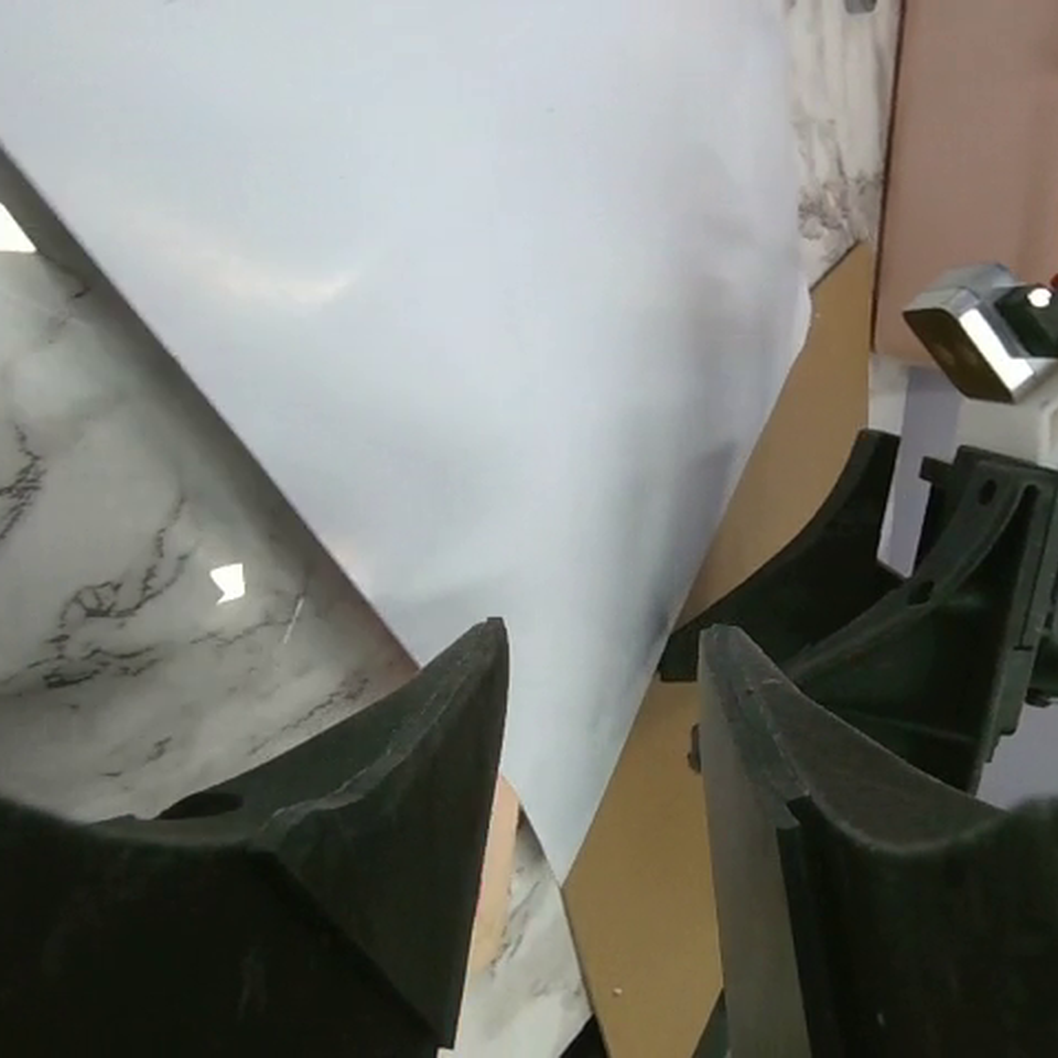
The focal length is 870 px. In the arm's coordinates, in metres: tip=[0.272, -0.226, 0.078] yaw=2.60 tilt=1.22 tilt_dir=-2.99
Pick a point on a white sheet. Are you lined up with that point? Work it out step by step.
White sheet: pixel (466, 252)
Spot straight below the gripper: (330, 601)
Gap right in the picture ≈ 0.046 m
Gap up in the picture ≈ 0.071 m
Picture right, in the arm's axes = (cos(yaw), sin(yaw)) = (cos(2.60), sin(2.60)) = (-0.857, 0.516)
Picture up, in the arm's axes = (-sin(yaw), cos(yaw)) = (-0.516, -0.857)
Move = gap right × picture right + gap up × picture up = 0.046 × (-0.857, 0.516) + 0.071 × (-0.516, -0.857) = (-0.076, -0.037) m
Target = tip + move = (0.272, -0.226) + (-0.076, -0.037) = (0.196, -0.263) m
Distance to move = √((-0.076)² + (-0.037)²) = 0.085 m
Lined up (within 0.02 m)? 0.085 ≥ 0.02, so no
